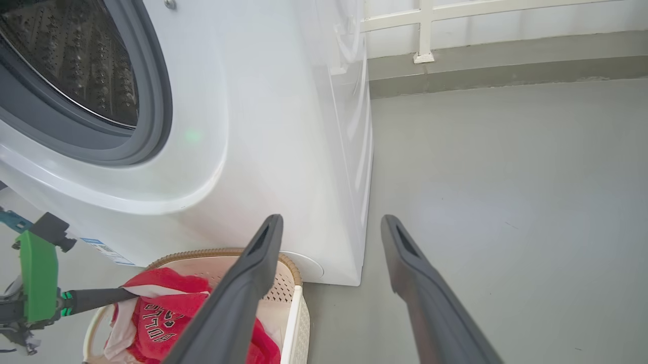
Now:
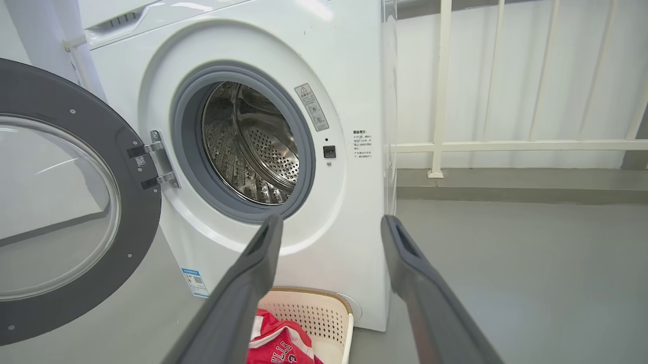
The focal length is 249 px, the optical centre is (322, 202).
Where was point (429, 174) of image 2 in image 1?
[416, 58]
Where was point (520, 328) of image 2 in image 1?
[540, 258]
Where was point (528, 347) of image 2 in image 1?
[552, 284]
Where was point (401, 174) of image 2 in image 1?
[378, 64]
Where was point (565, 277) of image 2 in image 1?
[595, 180]
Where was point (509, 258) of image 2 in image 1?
[520, 160]
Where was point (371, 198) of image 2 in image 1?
[288, 80]
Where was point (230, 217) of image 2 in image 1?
[83, 160]
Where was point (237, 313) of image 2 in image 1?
on the gripper
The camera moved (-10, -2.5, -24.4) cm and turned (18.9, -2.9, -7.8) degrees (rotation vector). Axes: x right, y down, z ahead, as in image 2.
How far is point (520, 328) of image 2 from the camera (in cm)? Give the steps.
Same point in image 1: (540, 258)
Lens distortion: too large to triangulate
Depth: about 60.4 cm
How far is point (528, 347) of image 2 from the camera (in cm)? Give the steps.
Same point in image 1: (552, 284)
Lens distortion: too large to triangulate
Depth: about 56.0 cm
